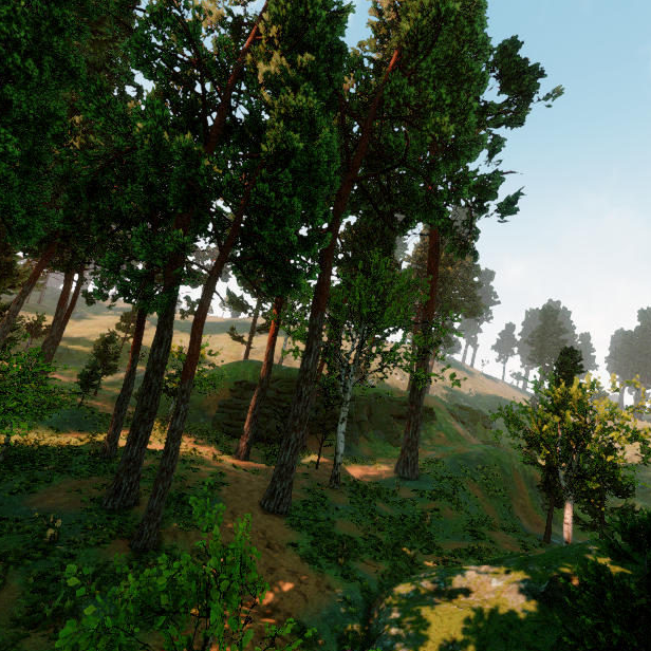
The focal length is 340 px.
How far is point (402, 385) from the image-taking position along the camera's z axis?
2834 inches

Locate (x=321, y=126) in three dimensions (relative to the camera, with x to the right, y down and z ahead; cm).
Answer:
(-16, -867, 1484)

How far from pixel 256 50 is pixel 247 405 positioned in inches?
1134

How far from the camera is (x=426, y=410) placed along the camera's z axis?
45.4 m

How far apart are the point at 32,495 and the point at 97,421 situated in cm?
1222

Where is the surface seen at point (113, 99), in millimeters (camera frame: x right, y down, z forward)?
(-9333, -9921, 15006)

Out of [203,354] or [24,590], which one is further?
[203,354]

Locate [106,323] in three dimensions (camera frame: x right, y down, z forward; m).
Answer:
(-43.15, -0.23, 66.57)

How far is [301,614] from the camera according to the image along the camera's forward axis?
424 inches

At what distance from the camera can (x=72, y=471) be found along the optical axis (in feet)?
53.5

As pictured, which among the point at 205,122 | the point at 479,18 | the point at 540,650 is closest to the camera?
the point at 540,650

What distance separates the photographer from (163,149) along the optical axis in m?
13.7

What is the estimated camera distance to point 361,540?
16.5m

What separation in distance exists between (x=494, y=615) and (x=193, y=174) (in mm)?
18363

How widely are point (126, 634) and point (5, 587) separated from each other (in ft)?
34.5

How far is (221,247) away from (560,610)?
16.9 metres

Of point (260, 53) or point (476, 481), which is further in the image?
point (476, 481)

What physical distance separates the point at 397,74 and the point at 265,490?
27.9m

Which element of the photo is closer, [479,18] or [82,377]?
[479,18]

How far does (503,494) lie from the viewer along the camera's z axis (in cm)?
3124

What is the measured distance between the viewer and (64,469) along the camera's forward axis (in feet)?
54.2

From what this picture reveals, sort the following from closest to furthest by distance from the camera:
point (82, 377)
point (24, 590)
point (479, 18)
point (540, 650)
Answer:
point (540, 650) < point (24, 590) < point (479, 18) < point (82, 377)

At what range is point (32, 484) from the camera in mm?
14826
